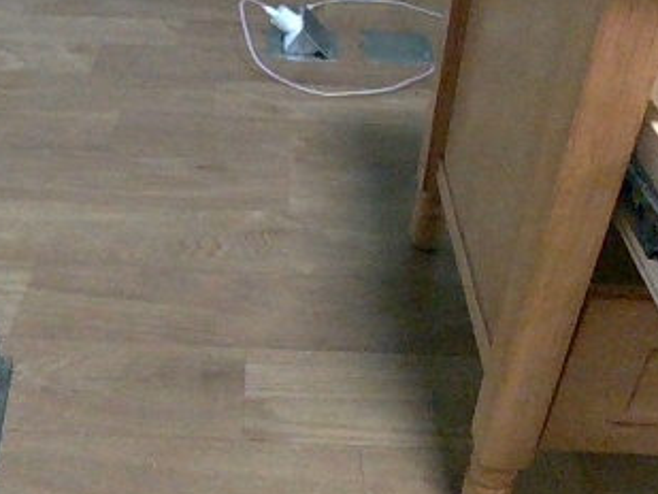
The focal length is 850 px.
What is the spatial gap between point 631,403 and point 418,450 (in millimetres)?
228

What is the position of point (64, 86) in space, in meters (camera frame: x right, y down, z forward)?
(-0.411, -0.250, 1.282)

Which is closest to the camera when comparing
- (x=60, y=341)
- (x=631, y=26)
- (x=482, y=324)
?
(x=631, y=26)

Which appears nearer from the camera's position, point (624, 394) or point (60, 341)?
point (624, 394)

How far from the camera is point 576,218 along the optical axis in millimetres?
505

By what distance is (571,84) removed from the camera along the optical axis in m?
0.465

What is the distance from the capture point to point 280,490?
74.0 centimetres

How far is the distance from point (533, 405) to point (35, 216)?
65.8cm

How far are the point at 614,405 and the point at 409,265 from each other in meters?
0.409

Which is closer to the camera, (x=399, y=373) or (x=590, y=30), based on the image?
(x=590, y=30)

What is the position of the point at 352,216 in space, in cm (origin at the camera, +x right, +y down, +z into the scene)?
(2.8, -4.0, 106.6)

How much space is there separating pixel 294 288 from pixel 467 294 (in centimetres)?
25.0

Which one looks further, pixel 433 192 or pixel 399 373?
pixel 433 192

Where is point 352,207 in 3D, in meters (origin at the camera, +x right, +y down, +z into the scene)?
(0.029, -0.051, 1.083)

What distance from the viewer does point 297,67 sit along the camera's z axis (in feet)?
4.553

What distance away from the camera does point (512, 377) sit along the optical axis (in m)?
0.602

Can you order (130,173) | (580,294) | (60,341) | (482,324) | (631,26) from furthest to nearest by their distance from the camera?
1. (130,173)
2. (60,341)
3. (482,324)
4. (580,294)
5. (631,26)

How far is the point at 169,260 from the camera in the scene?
0.973 meters

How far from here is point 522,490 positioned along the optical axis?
758 mm

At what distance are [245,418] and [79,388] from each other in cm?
16.4

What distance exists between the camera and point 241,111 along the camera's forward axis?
125.9 centimetres

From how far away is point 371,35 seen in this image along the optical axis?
59.61 inches

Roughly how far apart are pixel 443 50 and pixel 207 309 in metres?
0.366
